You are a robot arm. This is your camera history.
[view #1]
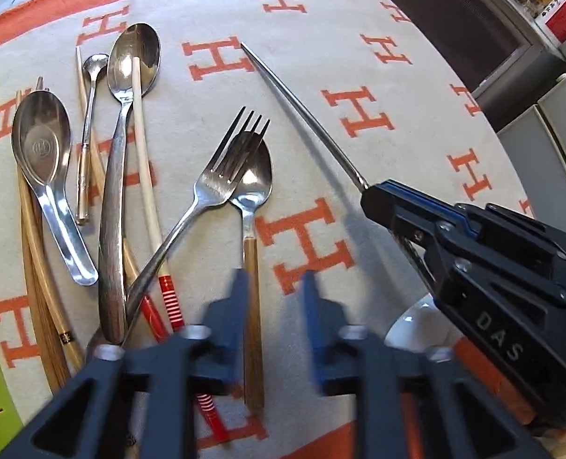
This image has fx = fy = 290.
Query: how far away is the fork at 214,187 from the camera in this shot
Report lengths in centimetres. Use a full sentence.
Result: Looking through the camera, the fork at 214,187 is about 15.4 cm away.
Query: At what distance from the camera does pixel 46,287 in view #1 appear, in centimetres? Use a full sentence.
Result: Judging by eye, pixel 46,287 in view #1 is 11.1 cm from the camera.
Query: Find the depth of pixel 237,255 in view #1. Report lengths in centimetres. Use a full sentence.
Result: Pixel 237,255 in view #1 has a depth from the camera of 15.0 cm.
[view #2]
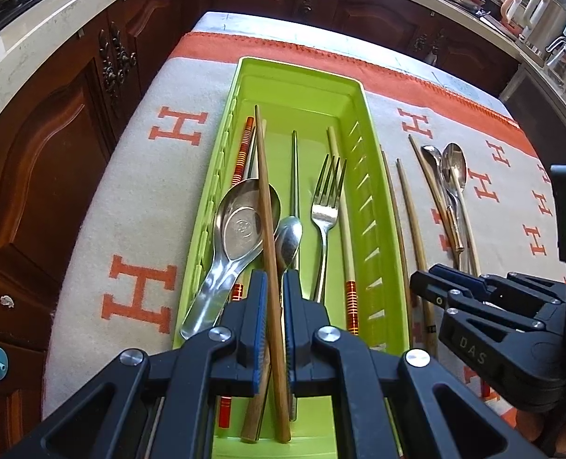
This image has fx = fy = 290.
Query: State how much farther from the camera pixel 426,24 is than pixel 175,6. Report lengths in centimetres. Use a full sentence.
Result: Behind pixel 175,6, at a greater camera distance, sits pixel 426,24, by 9.0 cm.
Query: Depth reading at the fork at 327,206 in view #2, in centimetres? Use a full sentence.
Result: Measured from the camera, the fork at 327,206 in view #2 is 22.1 cm away.
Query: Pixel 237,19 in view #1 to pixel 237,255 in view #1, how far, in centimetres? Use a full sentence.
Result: The distance from pixel 237,19 in view #1 to pixel 237,255 in view #1 is 20.8 cm.
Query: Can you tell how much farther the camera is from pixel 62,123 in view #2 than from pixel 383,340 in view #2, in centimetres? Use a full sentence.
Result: The offset in depth of pixel 62,123 in view #2 relative to pixel 383,340 in view #2 is 10.2 cm.
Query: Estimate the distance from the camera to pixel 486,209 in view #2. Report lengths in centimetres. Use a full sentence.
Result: Along the camera's viewing axis, pixel 486,209 in view #2 is 27.3 cm out.
